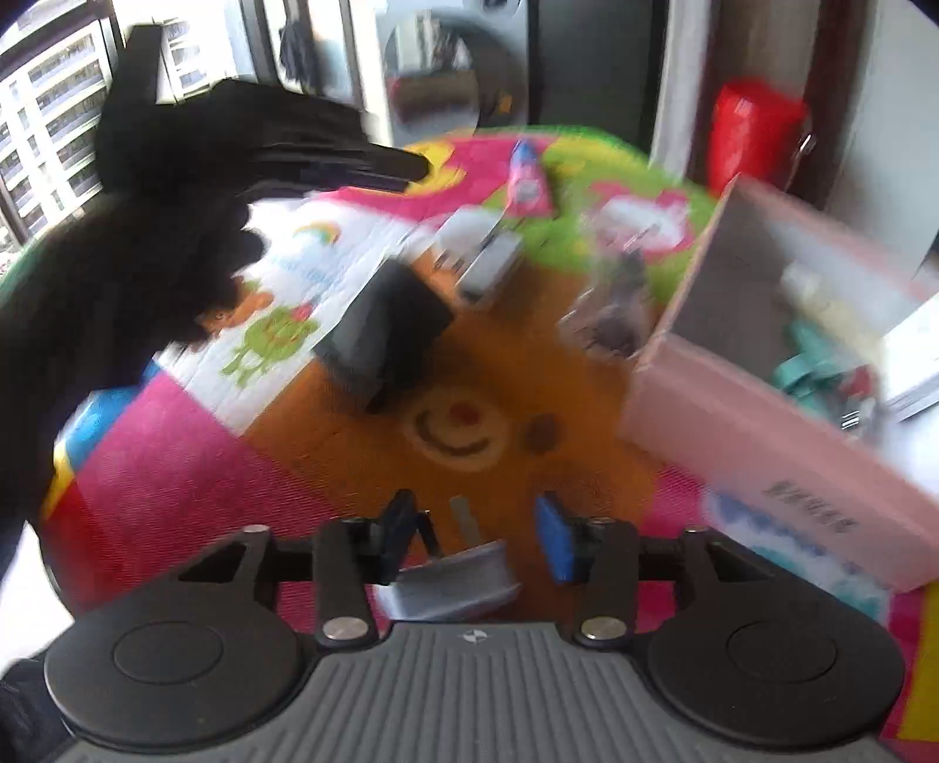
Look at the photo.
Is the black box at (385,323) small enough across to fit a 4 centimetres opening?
no

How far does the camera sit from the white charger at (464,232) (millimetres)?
279 millimetres

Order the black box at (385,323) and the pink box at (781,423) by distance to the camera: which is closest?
the pink box

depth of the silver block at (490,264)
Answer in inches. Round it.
9 inches

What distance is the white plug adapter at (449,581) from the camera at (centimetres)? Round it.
12 centimetres

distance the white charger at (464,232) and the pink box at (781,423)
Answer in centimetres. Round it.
22 centimetres

